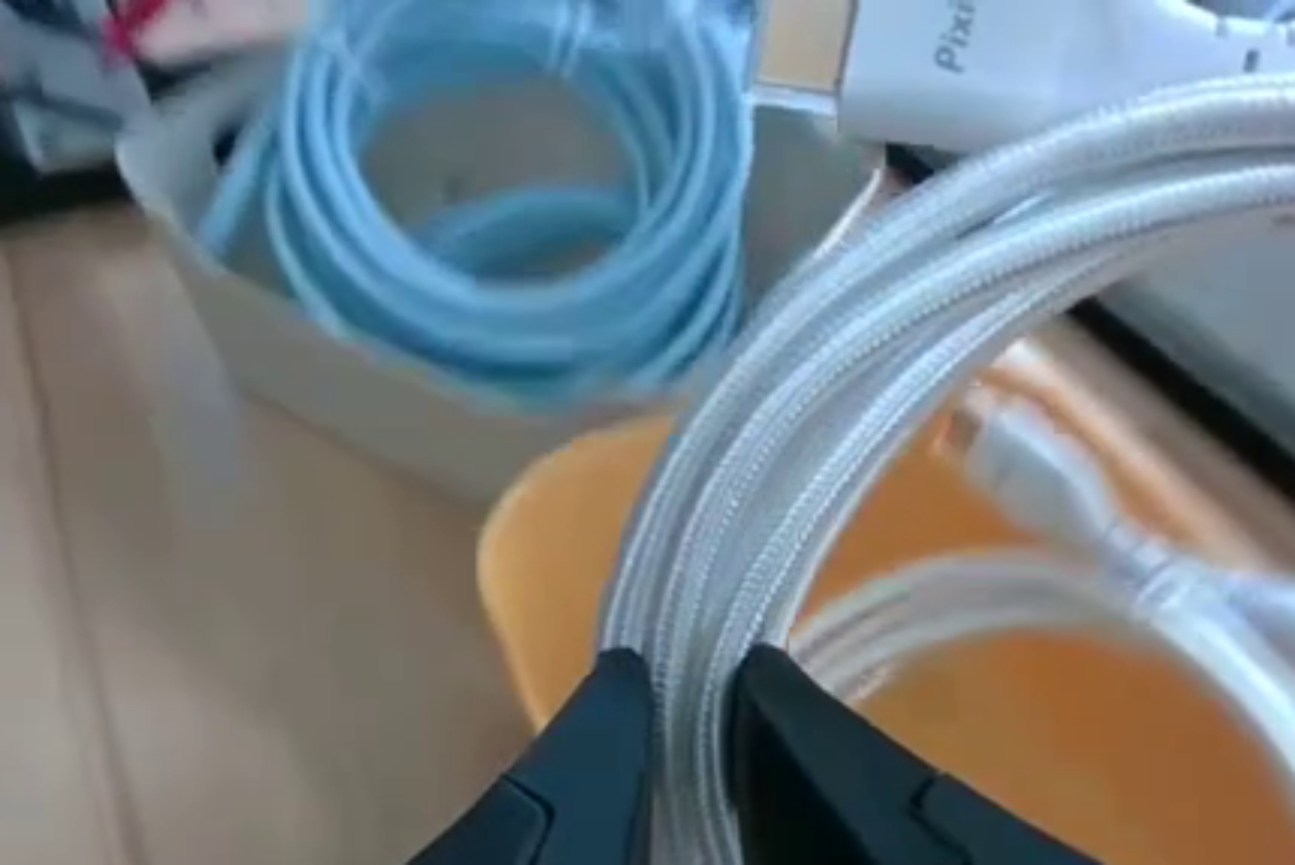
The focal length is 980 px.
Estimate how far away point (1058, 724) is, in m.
0.254
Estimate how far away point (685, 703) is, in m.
0.103
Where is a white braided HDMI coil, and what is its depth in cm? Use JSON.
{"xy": [1233, 155], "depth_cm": 9.4}
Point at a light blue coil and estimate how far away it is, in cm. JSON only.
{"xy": [597, 333], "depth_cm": 28.5}
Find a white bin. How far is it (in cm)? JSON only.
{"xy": [471, 146], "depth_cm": 32.6}
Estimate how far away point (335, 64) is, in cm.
29.4
